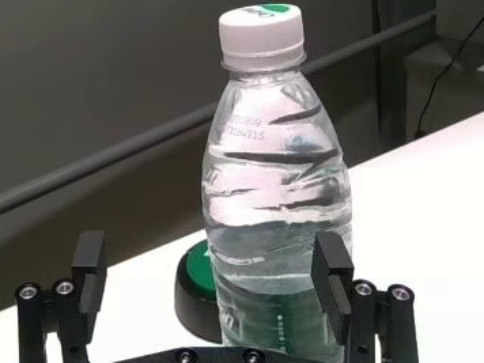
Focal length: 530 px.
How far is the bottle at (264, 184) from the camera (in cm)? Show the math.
True size ≈ 5.7 cm
Endpoints: (202, 186), (349, 182)
Apparent size = √((349 − 202)² + (186 − 182)²) = 147 px
Depth = focal length × true size ÷ apparent size = 530 × 5.7 ÷ 147 = 20.6 cm
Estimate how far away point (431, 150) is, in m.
0.531
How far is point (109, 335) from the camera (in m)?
0.351
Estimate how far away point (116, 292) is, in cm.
39.1
